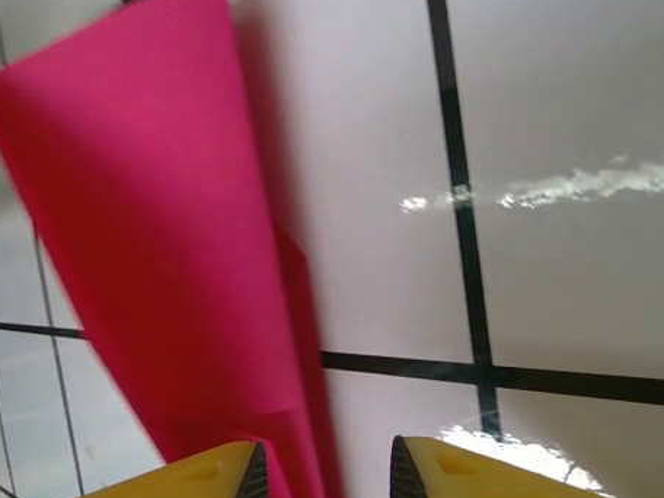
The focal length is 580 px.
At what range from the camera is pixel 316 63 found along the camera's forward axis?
0.120 m

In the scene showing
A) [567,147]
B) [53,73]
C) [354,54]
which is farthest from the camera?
[53,73]

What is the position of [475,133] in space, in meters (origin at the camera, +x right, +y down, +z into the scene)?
(0.024, -0.020, 0.099)

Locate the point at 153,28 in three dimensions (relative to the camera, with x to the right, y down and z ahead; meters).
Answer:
(-0.041, -0.050, 0.130)

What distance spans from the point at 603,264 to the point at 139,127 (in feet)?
0.349

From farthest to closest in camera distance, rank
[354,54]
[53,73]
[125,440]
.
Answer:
[125,440] → [53,73] → [354,54]

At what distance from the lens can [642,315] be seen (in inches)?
3.37

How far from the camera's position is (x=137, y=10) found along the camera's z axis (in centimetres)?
13.0

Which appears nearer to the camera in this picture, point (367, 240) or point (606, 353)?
point (606, 353)

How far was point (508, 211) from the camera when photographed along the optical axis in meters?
0.097

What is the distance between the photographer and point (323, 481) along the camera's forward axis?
0.454 ft

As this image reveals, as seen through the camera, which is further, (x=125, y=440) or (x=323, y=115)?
(x=125, y=440)

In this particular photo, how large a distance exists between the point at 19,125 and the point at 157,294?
6.1 centimetres

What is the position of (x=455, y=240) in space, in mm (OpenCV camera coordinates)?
(22, -1, 105)

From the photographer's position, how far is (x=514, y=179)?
96mm

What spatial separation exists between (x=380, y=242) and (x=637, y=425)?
0.178 feet

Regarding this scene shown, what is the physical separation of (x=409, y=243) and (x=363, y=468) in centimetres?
5.4

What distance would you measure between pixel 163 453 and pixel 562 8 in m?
0.149

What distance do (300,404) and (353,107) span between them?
0.226ft

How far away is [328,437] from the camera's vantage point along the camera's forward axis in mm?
135

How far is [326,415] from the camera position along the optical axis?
134 mm

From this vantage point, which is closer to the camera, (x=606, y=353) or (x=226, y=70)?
(x=606, y=353)

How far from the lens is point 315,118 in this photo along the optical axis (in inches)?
4.85
